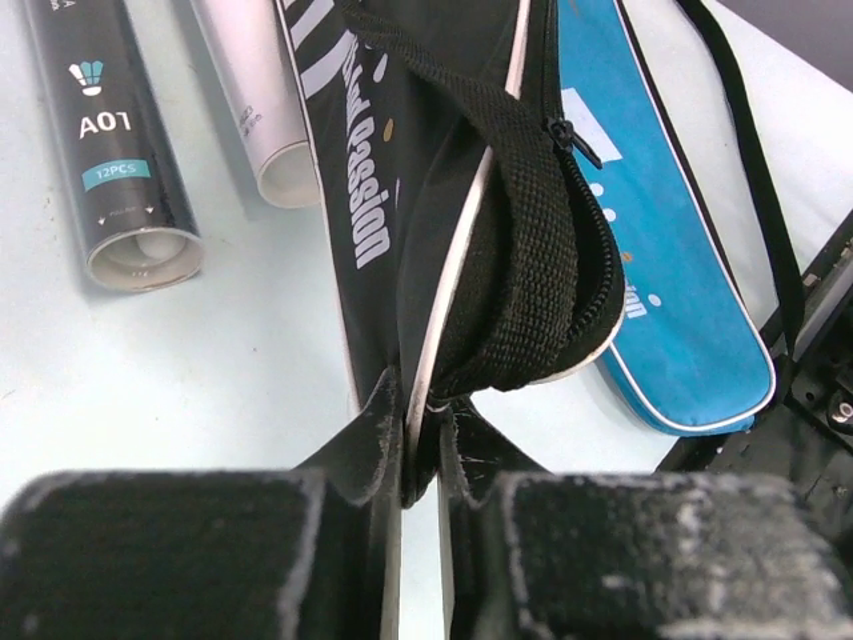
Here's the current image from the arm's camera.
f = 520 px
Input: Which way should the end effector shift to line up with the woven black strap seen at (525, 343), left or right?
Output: right
